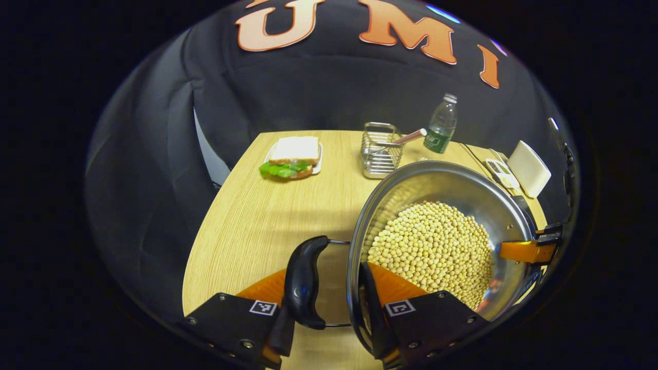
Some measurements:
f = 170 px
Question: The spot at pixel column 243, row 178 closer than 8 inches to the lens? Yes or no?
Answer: no

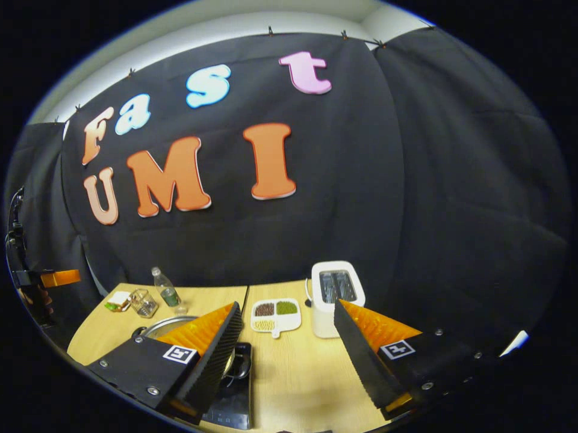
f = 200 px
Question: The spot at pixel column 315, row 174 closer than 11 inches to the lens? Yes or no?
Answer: no

